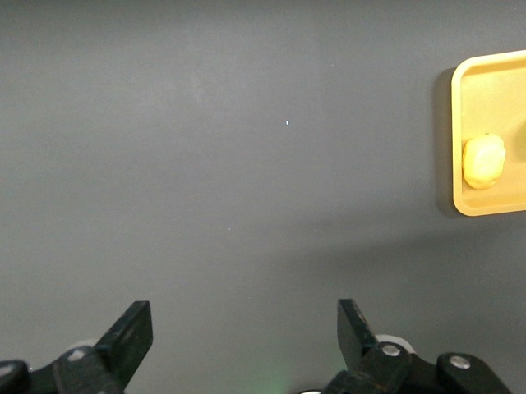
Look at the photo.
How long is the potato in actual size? 9.0 centimeters
